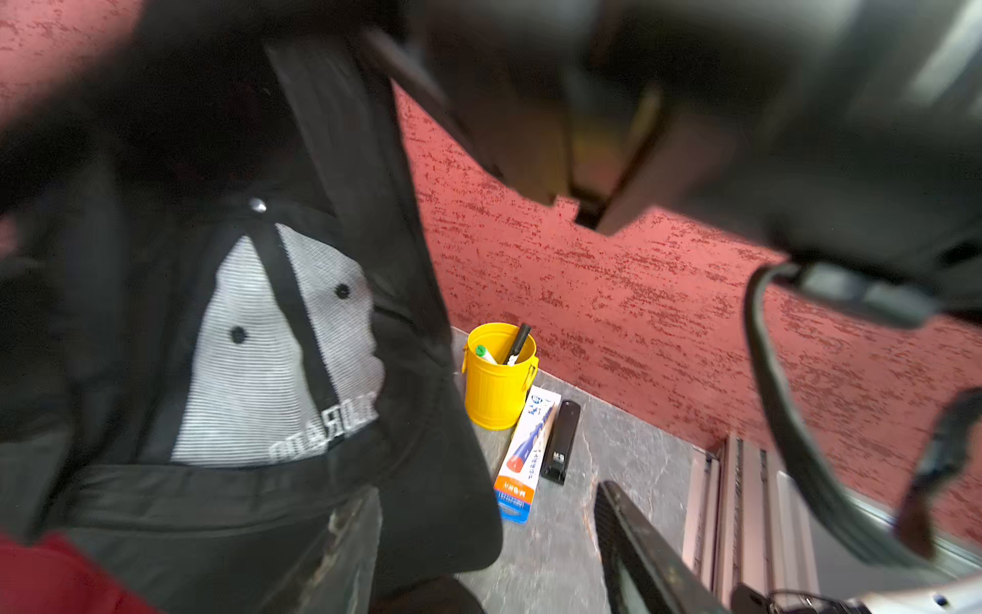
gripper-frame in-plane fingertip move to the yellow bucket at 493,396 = 9 millimetres right / 233 millimetres down
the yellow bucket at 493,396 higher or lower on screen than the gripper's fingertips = higher
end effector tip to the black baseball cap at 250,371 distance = 170 millimetres
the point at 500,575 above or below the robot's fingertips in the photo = below
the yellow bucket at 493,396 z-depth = 477 millimetres
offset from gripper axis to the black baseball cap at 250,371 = 135 millimetres left / 33 millimetres down
